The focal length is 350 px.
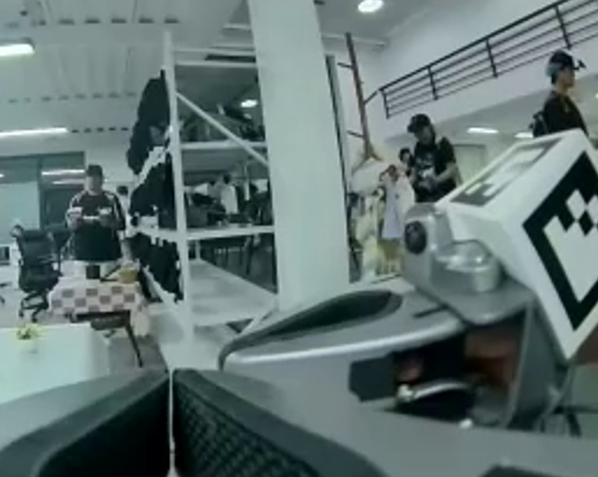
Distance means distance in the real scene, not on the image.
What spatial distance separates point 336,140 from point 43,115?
4.396 metres

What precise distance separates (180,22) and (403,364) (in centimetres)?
354.8

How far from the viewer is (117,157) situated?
14.674ft

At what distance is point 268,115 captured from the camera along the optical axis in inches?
65.49

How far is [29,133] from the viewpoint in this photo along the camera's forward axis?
147.50 inches

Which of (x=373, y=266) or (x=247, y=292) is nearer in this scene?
(x=373, y=266)

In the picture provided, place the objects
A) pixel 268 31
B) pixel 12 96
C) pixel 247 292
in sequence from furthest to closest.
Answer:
pixel 12 96 → pixel 247 292 → pixel 268 31

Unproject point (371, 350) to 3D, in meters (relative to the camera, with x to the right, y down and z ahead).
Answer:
(0.030, 0.044, 0.147)

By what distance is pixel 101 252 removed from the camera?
2.687 m

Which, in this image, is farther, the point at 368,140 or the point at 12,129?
the point at 12,129

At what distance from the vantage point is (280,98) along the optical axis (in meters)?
1.575

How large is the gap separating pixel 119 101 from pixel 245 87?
3332 millimetres

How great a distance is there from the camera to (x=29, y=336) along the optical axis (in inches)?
28.82

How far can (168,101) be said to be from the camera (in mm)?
1478

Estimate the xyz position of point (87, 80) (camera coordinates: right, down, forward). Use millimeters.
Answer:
(-2514, -1987, 3494)

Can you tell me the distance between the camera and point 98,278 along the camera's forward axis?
96.35 inches

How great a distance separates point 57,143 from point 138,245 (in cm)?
266.6

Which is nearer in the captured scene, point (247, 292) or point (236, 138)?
point (236, 138)

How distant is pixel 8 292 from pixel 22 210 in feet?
4.733

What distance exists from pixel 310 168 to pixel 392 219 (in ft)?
1.588

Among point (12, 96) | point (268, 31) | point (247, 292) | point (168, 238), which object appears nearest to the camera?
point (268, 31)

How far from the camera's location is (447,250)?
178 millimetres

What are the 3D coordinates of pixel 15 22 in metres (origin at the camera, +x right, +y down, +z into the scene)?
(-2.302, -1.894, 1.966)
